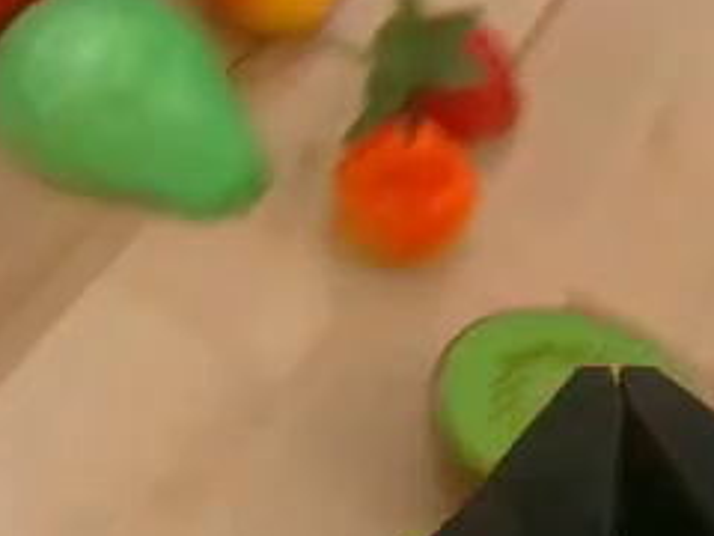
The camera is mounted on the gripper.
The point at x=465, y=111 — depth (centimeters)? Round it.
Estimated at 22cm.
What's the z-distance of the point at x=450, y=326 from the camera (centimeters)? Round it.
Close to 21cm.
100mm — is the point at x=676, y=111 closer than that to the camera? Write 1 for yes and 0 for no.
0
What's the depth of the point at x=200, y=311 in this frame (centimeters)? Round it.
I'd estimate 21cm.
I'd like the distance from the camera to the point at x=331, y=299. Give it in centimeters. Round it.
It's roughly 21cm from the lens.
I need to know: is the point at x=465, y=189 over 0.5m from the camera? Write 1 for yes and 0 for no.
0
